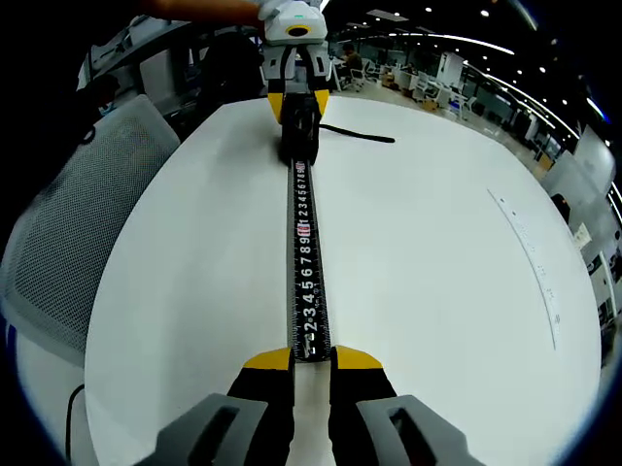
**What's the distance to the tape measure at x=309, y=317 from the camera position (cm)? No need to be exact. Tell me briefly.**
13 cm.

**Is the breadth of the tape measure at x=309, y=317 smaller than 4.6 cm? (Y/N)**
Y

